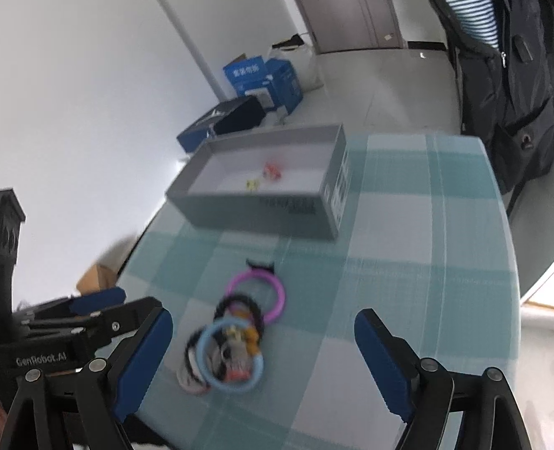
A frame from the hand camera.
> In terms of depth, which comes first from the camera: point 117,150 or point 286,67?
point 117,150
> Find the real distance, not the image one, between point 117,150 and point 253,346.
~39.9 inches
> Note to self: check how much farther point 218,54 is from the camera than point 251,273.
~39.0 inches
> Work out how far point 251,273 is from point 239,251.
~1.7 inches
